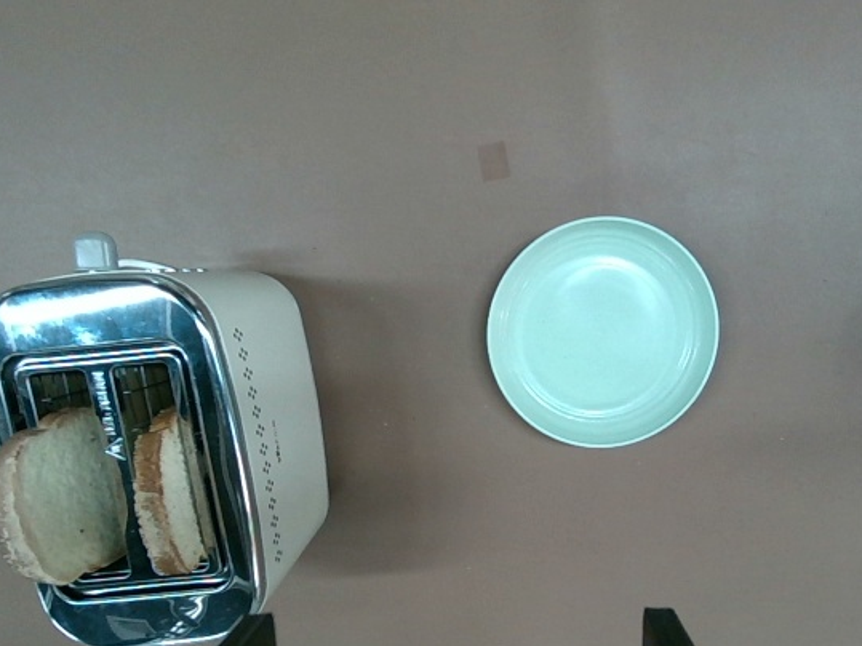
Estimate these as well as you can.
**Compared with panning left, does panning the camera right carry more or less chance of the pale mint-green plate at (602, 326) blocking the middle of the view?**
More.

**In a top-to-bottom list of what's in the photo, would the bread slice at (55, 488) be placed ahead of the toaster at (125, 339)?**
No.

